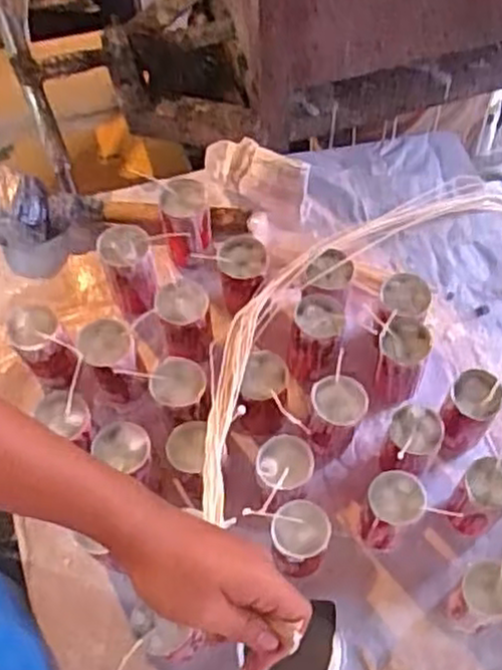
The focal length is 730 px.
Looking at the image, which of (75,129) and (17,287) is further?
(75,129)

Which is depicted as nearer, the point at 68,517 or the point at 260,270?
the point at 68,517

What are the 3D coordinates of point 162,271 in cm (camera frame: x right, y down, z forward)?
(-8.8, -6.1, 78.6)

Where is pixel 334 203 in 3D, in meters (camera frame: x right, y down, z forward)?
(0.101, -0.151, 0.895)

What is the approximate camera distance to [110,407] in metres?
0.772

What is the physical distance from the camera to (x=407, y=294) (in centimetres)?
74.3

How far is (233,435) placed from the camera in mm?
752

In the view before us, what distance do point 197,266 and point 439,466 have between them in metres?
0.349

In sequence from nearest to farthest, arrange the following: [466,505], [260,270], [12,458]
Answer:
[12,458] < [466,505] < [260,270]

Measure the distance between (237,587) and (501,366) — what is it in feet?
1.500

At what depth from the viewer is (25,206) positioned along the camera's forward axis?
33.05 inches

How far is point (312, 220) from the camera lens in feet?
2.892

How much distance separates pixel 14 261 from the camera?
855 millimetres

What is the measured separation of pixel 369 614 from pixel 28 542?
0.332m

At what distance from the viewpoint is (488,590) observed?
58.9 centimetres

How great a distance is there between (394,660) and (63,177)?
2.151ft

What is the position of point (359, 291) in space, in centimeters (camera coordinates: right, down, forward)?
(12.4, -4.6, 83.6)

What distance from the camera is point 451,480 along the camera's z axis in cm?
71.9

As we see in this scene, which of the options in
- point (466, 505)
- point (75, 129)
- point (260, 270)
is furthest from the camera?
point (75, 129)

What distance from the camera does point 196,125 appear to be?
0.911 m

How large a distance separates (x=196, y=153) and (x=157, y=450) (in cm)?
40.0

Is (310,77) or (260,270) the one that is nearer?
(260,270)

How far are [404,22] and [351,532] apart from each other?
21.42 inches
